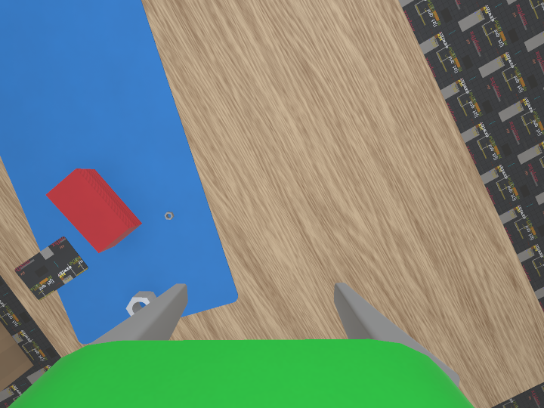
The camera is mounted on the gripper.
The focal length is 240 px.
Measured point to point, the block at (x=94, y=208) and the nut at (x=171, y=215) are 8.6 centimeters apart.
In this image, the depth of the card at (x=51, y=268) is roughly 32.3 centimeters.
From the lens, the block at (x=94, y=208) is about 28.5 centimeters away.
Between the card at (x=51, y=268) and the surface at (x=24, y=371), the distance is 145.7 centimeters.
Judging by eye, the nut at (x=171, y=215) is 31.2 centimeters from the camera.
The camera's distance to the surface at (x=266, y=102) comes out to 30.2 centimeters.
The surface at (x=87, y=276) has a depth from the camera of 32.6 centimeters.
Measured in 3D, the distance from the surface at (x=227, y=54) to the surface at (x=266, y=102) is 7.4 centimeters.
